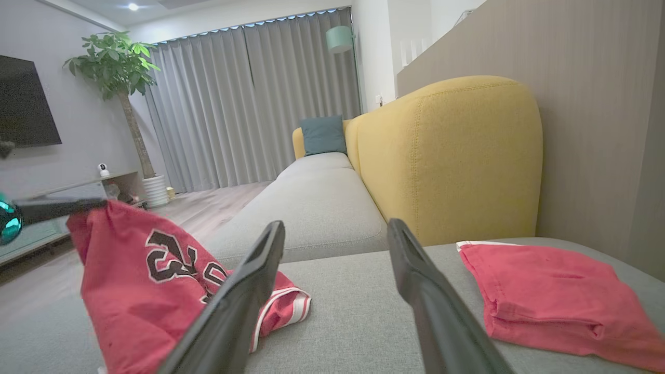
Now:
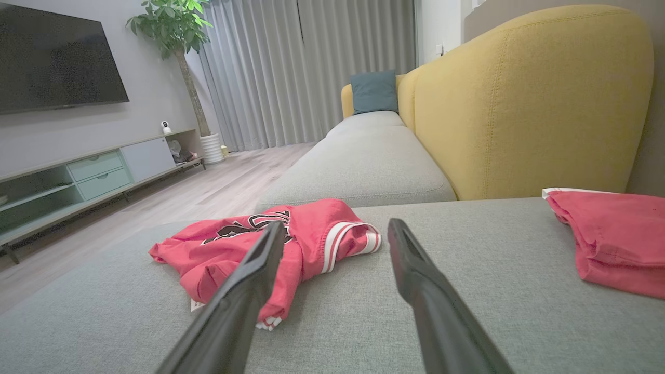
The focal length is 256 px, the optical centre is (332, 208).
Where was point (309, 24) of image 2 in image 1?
[260, 72]
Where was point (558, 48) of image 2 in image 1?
[462, 113]
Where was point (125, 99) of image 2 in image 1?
[57, 142]
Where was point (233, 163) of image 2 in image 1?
[179, 206]
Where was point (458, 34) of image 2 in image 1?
[392, 88]
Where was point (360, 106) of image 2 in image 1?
[310, 148]
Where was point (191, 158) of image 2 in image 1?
[131, 202]
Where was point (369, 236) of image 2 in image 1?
[296, 304]
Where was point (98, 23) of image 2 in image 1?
[31, 62]
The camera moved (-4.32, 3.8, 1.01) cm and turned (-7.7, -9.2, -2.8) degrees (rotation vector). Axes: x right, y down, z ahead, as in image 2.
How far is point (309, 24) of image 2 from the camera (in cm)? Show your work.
Match in image 1: (260, 72)
Lens distortion: small
Without the rotation = (260, 72) rotated by (7.7, 9.2, 2.8) degrees = (306, 27)
Shift in x = 306 - 309 = -3 px, too small to triangulate
Depth ≈ 324.6 cm
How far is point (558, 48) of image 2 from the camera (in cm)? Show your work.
Match in image 1: (462, 113)
Lens distortion: too large to triangulate
Depth ≈ 41.8 cm
